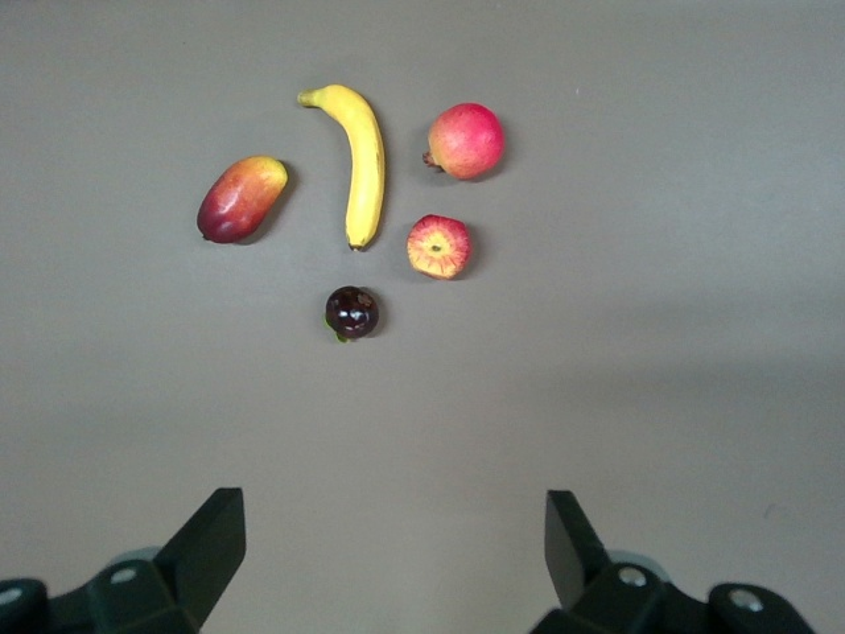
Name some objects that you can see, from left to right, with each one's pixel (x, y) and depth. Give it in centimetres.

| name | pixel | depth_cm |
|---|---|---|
| red mango | [242, 197] | 57.0 |
| yellow banana | [347, 107] | 55.9 |
| red apple | [439, 247] | 53.9 |

